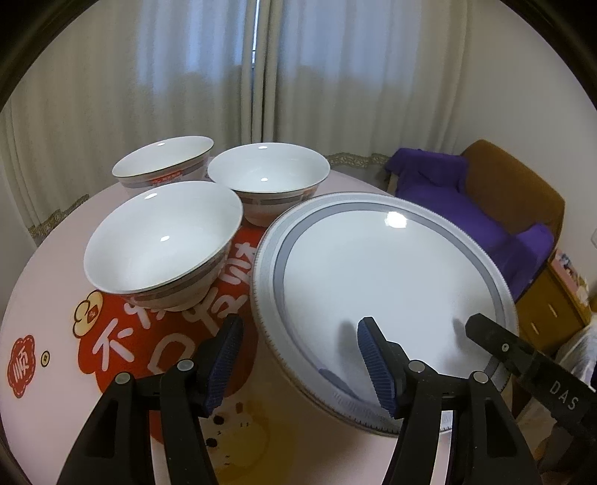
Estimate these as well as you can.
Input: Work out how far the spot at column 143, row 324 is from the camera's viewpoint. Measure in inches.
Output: About 5.8 in.
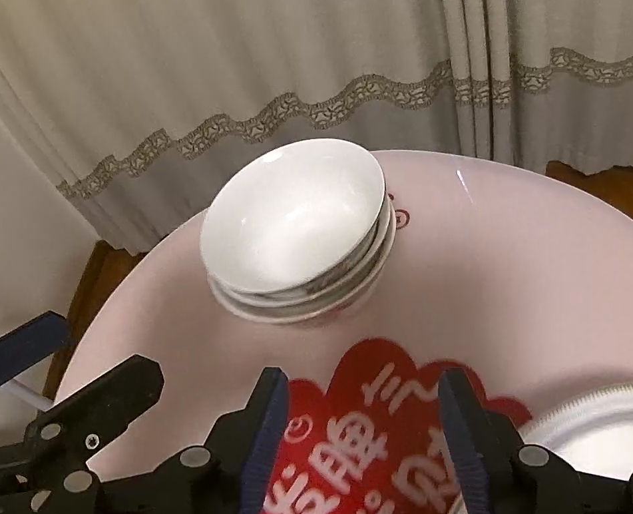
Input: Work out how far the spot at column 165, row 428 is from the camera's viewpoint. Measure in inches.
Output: About 11.1 in.
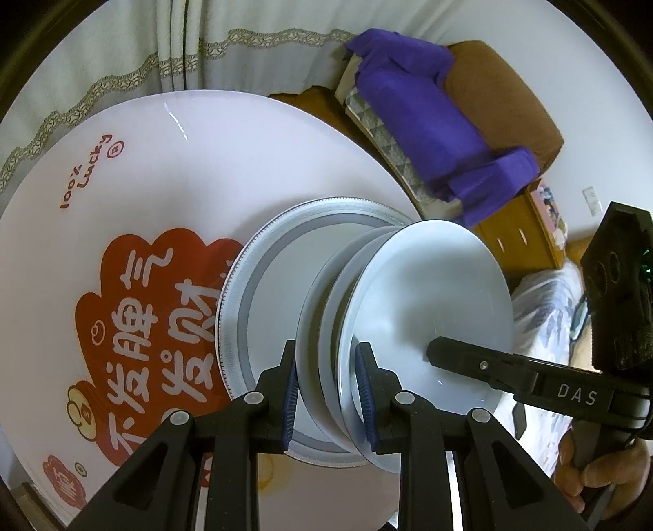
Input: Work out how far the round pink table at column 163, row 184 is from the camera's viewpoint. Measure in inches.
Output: About 6.5 in.
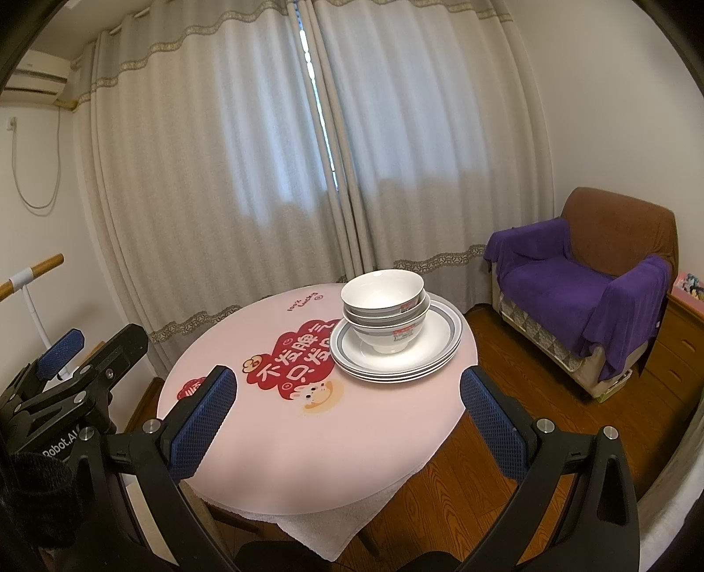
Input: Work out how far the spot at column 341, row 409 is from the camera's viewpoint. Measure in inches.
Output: About 12.4 in.
